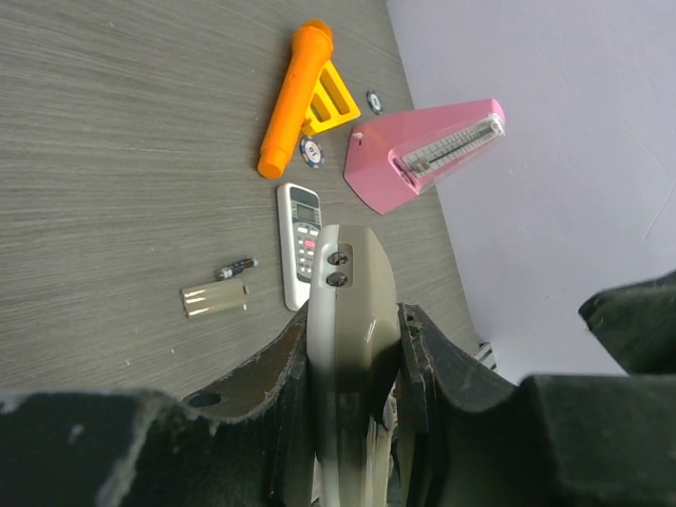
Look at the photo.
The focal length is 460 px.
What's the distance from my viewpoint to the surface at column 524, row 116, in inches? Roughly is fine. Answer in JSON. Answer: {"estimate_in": 31}
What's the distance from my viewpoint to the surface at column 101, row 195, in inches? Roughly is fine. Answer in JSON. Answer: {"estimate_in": 13}
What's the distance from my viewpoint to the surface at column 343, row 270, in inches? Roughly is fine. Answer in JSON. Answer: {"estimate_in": 4}
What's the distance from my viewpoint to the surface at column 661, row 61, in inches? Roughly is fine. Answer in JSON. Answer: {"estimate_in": 26}
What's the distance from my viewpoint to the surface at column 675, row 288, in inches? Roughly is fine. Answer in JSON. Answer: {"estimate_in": 7}
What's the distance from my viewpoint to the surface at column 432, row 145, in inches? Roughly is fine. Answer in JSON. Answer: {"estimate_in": 22}
